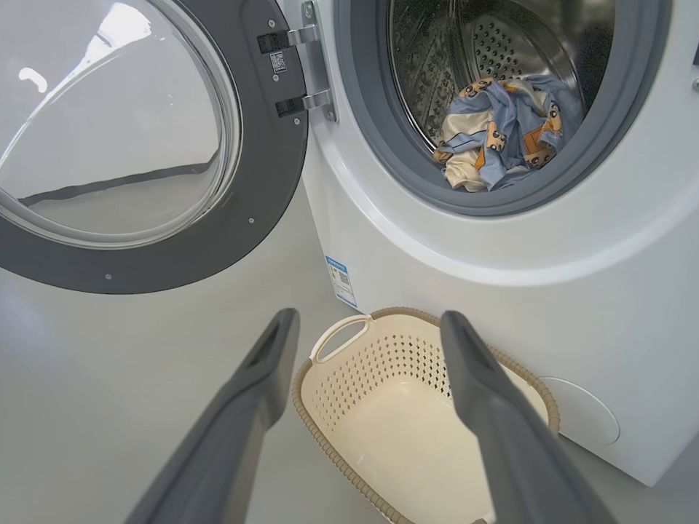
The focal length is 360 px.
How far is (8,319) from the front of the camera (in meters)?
0.92

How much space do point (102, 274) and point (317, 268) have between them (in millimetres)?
476

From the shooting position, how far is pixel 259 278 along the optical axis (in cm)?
87.6

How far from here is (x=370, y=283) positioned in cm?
59.3

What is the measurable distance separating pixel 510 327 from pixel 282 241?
724 millimetres

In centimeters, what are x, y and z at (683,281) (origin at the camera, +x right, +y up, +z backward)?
(24.4, -1.4, -24.7)

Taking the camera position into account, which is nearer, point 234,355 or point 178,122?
point 178,122

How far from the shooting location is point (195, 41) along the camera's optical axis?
36.6 cm

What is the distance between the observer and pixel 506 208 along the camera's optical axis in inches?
13.76

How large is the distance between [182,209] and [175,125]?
0.10 meters

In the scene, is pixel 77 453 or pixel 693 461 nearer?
pixel 693 461

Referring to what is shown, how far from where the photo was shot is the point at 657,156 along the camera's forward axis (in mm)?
237

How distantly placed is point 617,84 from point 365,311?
504mm

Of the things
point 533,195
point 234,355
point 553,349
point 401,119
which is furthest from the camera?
point 234,355

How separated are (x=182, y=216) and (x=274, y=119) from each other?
0.552 feet

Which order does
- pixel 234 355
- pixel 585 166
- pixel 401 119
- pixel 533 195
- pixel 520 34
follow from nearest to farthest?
1. pixel 585 166
2. pixel 533 195
3. pixel 401 119
4. pixel 520 34
5. pixel 234 355

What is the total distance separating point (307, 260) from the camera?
2.976 feet

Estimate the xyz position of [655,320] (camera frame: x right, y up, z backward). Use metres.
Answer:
(0.248, -0.048, -0.276)

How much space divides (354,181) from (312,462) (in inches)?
15.47

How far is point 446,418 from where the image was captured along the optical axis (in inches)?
19.73

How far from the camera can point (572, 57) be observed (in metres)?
0.53

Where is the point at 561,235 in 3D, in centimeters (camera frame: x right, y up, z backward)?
(19.4, 2.4, -31.9)

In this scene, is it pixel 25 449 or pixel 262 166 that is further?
pixel 25 449
